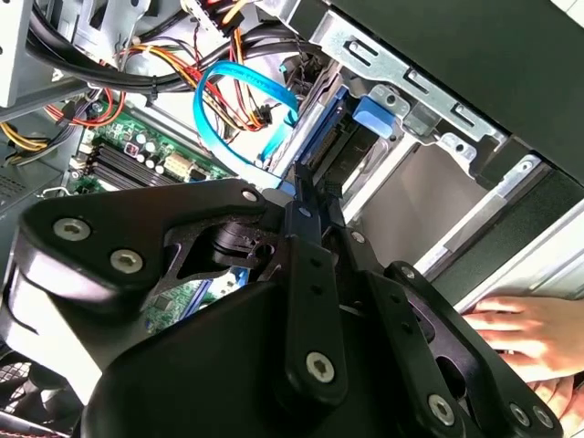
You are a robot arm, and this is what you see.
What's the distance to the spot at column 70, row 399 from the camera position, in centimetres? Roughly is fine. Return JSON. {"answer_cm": 32}
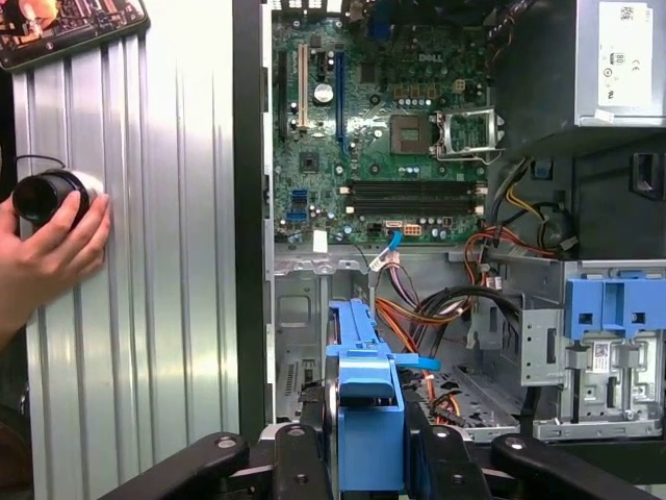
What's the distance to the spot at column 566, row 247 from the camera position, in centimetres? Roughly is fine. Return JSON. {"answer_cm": 46}
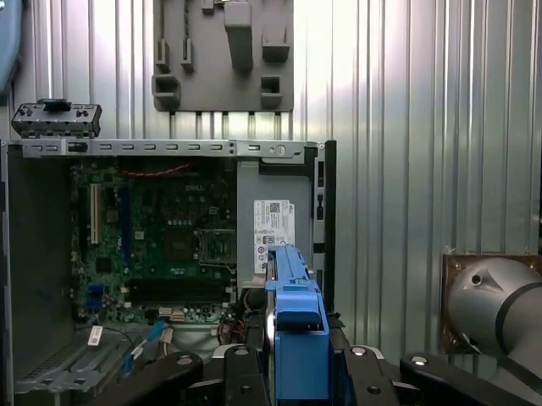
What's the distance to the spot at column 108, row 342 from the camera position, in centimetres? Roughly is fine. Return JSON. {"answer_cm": 46}
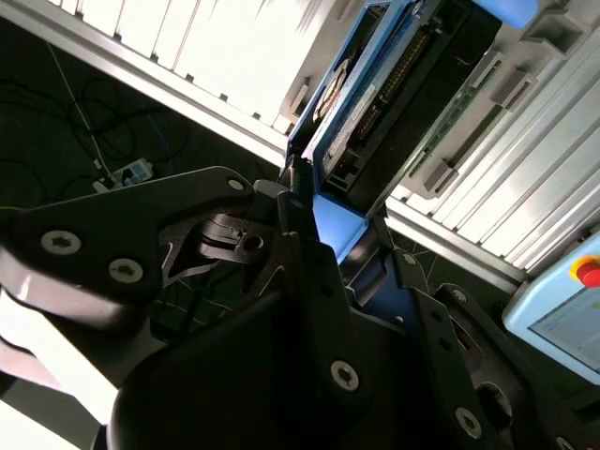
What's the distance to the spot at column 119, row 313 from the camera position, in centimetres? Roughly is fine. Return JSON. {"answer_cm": 6}
